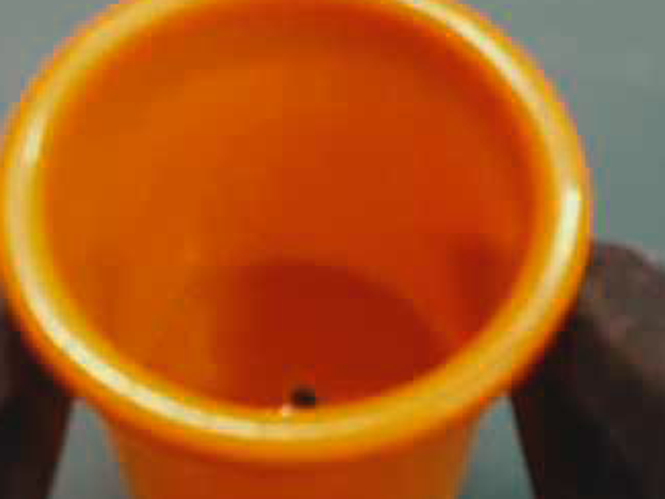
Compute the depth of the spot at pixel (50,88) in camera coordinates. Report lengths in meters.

0.127 meters

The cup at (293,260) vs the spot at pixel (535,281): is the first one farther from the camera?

Yes

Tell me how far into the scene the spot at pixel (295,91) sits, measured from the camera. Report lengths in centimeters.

14.4 centimeters

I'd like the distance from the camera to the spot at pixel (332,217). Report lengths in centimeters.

15.7 centimeters

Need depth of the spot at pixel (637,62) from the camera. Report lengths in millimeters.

215 millimeters

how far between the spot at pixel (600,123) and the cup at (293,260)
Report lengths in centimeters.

7.2 centimeters

